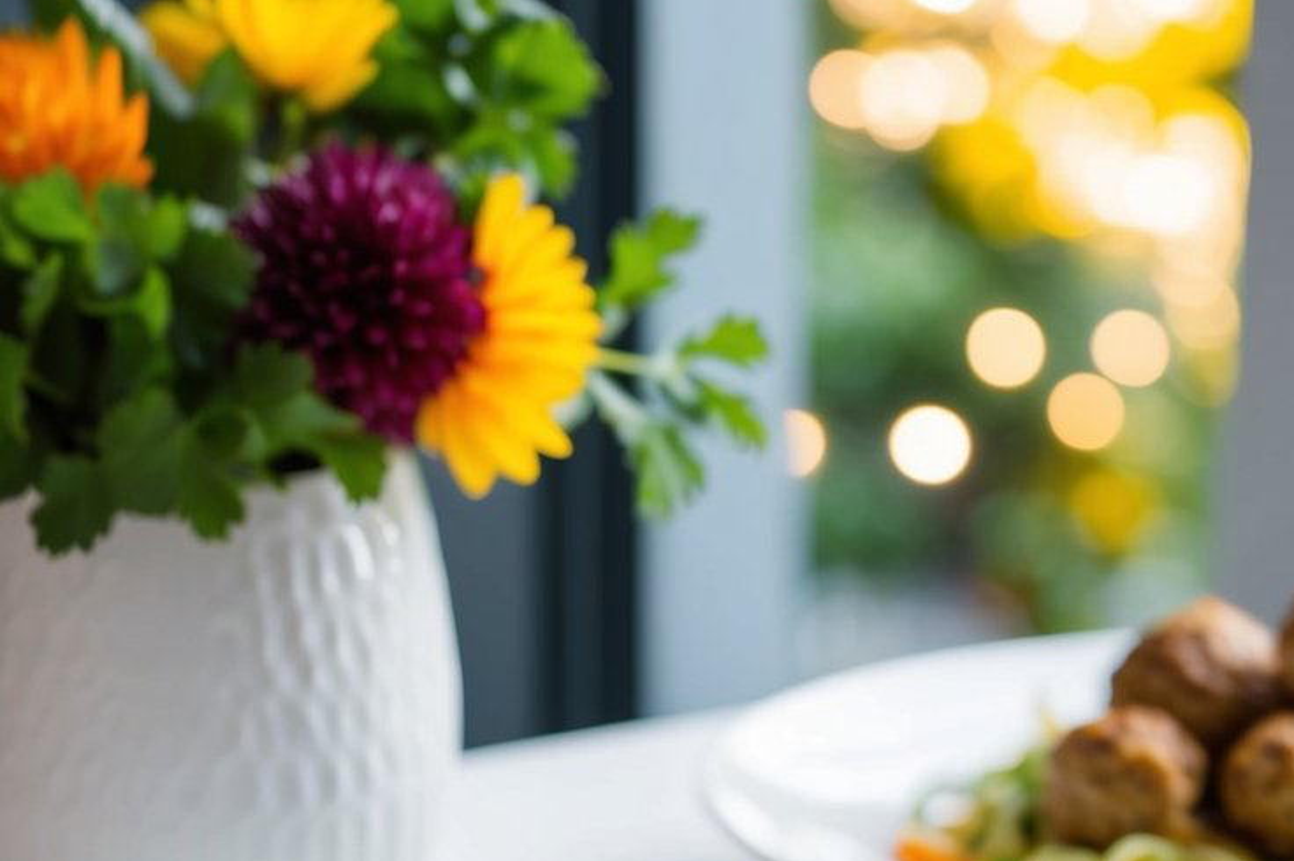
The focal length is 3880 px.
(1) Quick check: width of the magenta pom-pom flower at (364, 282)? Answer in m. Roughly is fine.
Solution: 0.07 metres
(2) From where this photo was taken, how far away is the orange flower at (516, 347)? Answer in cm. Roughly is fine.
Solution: 92 centimetres
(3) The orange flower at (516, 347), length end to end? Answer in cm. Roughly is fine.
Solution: 7 centimetres
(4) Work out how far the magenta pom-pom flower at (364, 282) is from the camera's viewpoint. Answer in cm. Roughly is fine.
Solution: 90 centimetres
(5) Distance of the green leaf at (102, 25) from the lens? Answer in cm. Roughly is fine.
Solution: 95 centimetres
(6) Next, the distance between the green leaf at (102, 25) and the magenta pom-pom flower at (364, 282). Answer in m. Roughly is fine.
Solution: 0.11 metres
